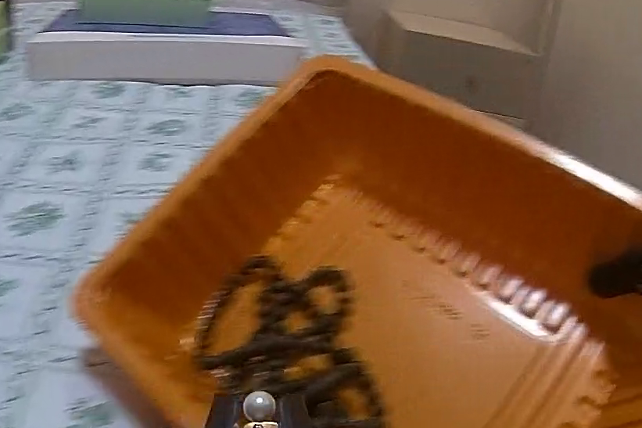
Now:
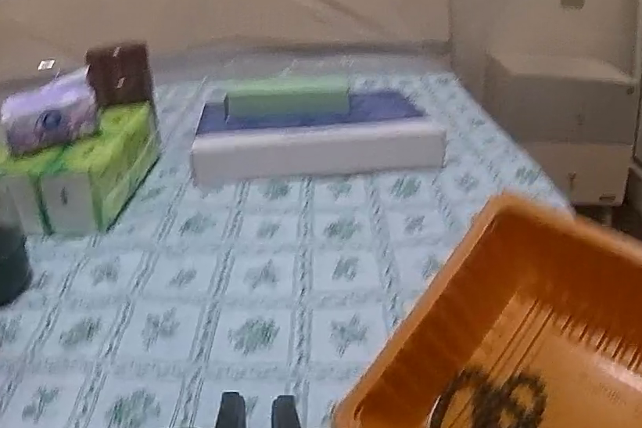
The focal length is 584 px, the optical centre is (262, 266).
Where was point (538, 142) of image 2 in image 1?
hidden
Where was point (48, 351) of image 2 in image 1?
out of view
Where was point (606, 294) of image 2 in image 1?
[441, 180]
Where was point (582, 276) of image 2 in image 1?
[412, 156]
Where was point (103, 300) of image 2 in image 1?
out of view
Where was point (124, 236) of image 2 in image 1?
out of view
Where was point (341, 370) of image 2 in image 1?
hidden
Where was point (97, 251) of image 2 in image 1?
out of view
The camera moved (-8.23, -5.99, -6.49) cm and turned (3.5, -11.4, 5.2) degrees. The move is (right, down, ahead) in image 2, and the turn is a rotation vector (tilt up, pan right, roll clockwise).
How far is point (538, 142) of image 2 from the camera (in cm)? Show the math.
In image 1: hidden, so can't triangulate
Depth by eye ≈ 146.7 cm
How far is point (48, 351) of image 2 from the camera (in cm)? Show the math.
In image 1: out of view, so can't triangulate
Depth by eye ≈ 52.0 cm
